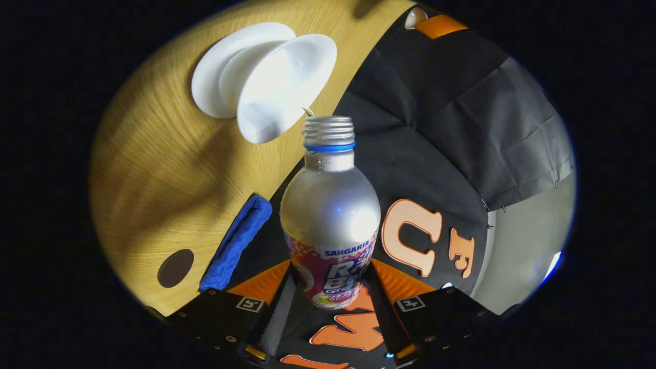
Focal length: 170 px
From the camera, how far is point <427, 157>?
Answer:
0.682 m
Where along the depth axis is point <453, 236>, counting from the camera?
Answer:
0.596 m
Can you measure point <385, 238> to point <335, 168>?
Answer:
0.493 m
